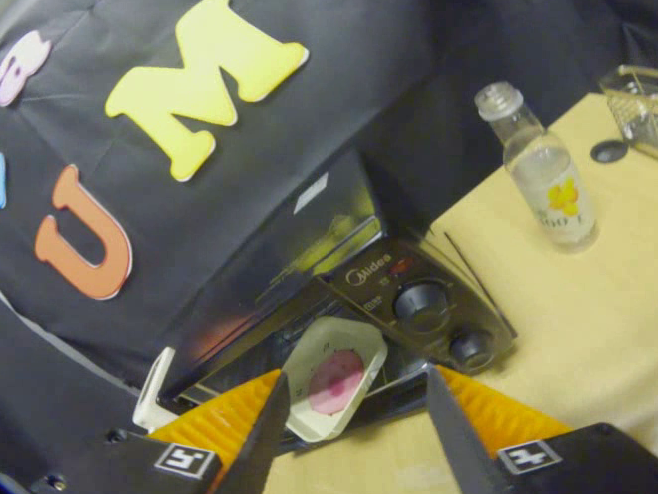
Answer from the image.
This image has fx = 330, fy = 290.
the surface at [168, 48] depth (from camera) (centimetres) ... 43
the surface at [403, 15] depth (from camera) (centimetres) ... 39
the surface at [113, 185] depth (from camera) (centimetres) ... 53
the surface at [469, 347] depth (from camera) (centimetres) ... 20
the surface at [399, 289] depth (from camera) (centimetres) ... 19
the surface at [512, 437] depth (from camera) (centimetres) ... 7
